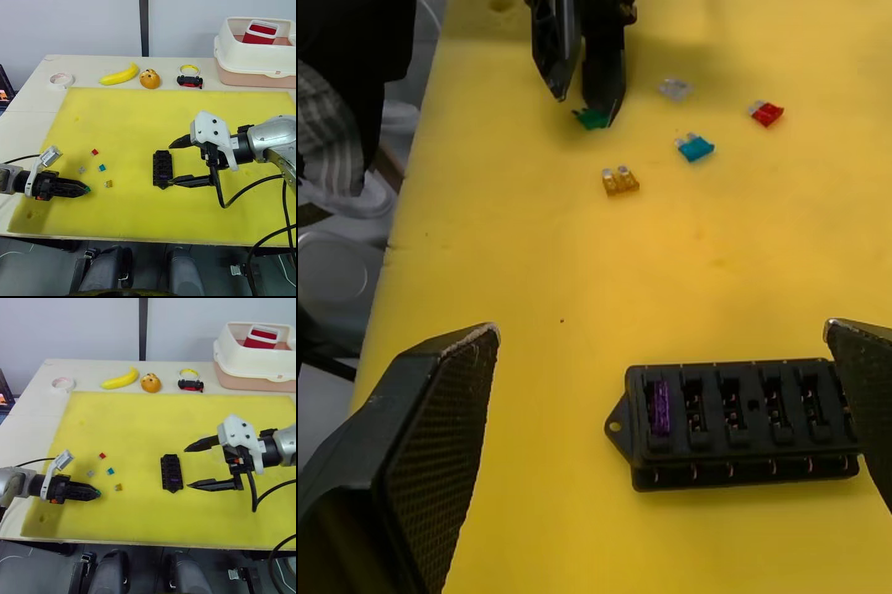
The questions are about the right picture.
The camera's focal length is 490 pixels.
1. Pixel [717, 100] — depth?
By my estimate, pixel [717, 100] is 31.4cm from the camera.
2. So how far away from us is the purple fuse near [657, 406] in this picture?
From the lens, the purple fuse near [657, 406] is about 18.0cm away.
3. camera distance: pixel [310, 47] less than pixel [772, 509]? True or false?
false
